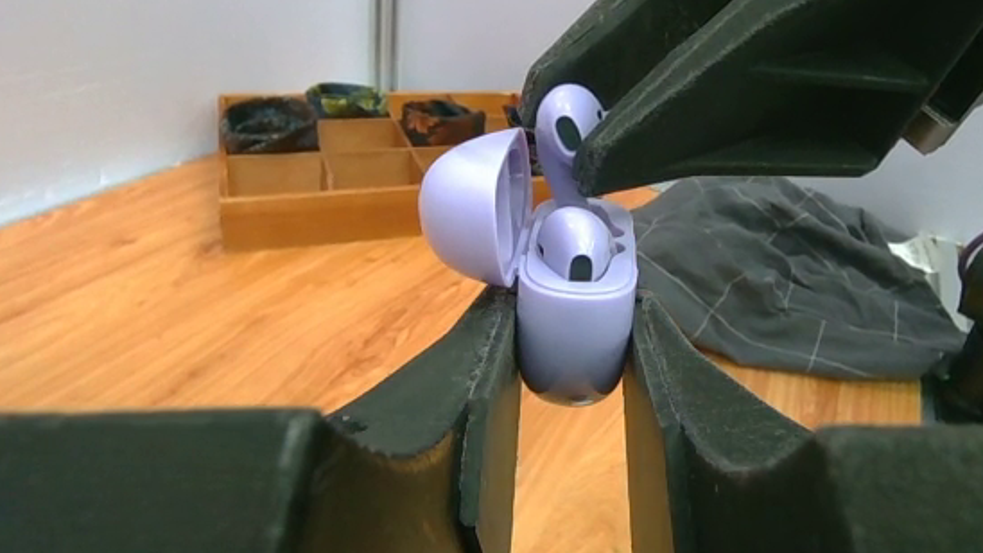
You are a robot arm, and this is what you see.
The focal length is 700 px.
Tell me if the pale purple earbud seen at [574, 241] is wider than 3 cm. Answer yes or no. no
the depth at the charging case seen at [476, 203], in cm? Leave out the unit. 11.4
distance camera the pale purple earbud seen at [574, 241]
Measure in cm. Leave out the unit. 11.6
